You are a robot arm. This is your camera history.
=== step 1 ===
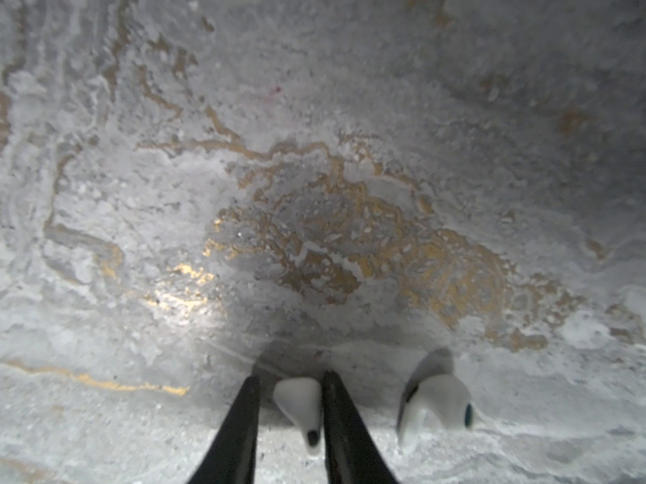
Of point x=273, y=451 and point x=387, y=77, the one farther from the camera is point x=273, y=451.
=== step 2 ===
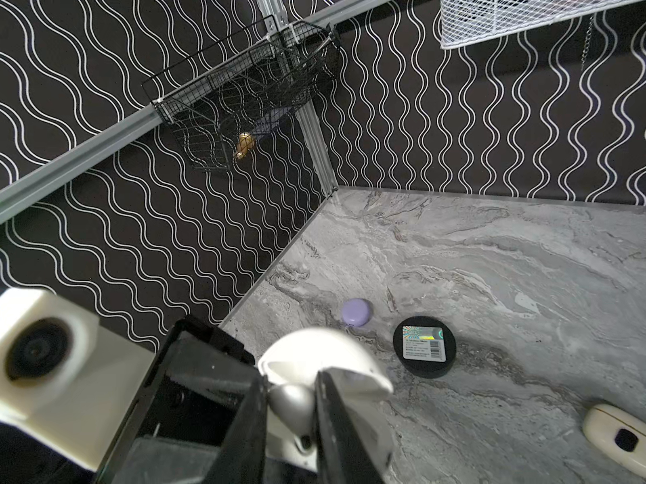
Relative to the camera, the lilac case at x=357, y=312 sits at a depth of 486 millimeters.
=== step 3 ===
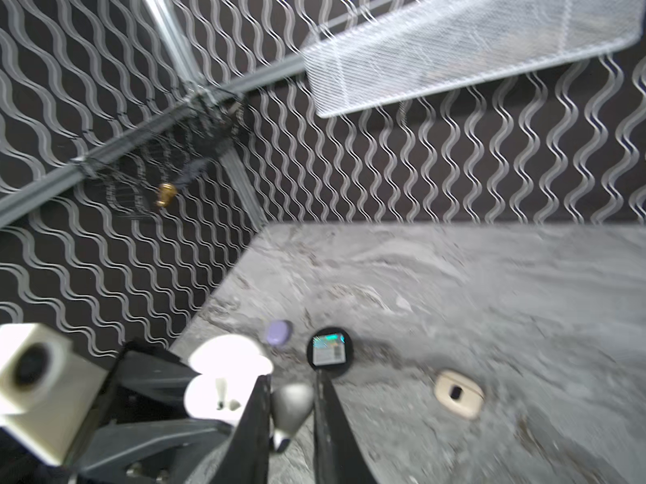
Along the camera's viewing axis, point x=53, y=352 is 138 millimeters out.
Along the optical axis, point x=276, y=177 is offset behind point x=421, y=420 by 428 millimeters.
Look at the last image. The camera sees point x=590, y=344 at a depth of 414 millimeters.
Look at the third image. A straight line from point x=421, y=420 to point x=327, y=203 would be 547 millimeters long.
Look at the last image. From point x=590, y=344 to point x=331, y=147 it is 569 millimeters.
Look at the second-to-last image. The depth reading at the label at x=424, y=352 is 402 millimeters.
